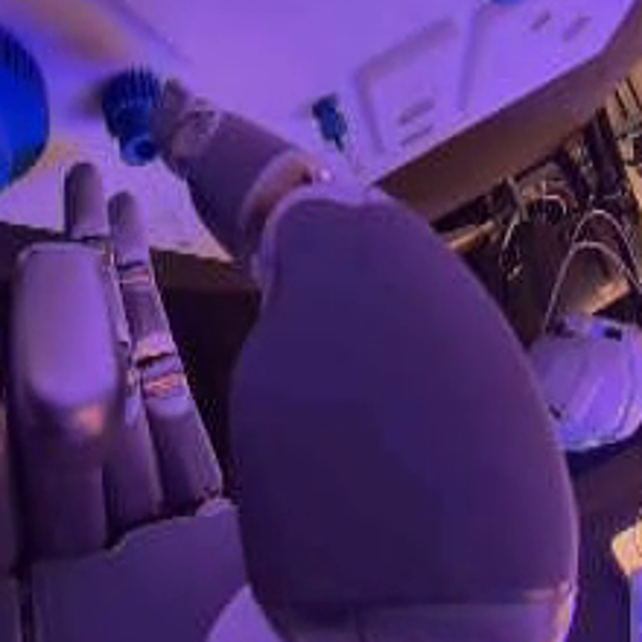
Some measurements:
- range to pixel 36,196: 0.137 metres
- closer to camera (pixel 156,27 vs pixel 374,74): Pixel 156,27
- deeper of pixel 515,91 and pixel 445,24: Pixel 515,91
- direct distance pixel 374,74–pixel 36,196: 0.163 metres
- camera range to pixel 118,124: 0.108 metres
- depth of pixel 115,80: 0.106 metres
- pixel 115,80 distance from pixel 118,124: 0.013 metres
